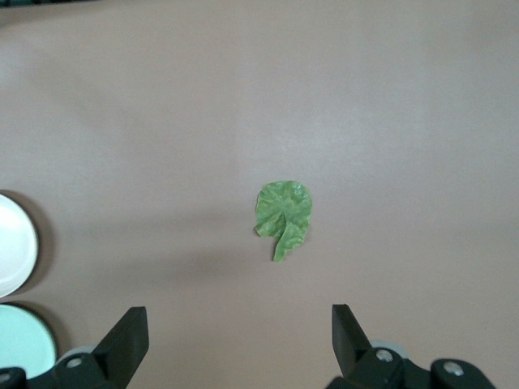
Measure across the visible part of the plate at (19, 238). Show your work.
Actual size ≈ 14.6 cm
Edge pixels: (19, 206), (19, 287)
Size in the image = 287 − 206 = 81 px
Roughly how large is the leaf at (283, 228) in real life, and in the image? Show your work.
Actual size ≈ 13.7 cm
Edge pixels: (283, 181), (283, 257)
Size in the image = 257 − 181 = 76 px
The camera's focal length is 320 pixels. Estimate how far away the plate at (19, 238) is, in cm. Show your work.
Distance = focal length × actual size / size in the image = 320 × 14.6 / 81 = 57.7 cm
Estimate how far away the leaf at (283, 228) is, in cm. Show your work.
Distance = focal length × actual size / size in the image = 320 × 13.7 / 76 = 57.7 cm
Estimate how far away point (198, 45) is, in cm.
55.0
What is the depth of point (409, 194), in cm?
55.9
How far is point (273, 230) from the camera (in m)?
0.566
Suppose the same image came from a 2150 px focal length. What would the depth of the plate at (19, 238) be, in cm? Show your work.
Distance = focal length × actual size / size in the image = 2150 × 14.6 / 81 = 387.5 cm
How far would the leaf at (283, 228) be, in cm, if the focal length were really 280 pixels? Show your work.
Distance = focal length × actual size / size in the image = 280 × 13.7 / 76 = 50.5 cm
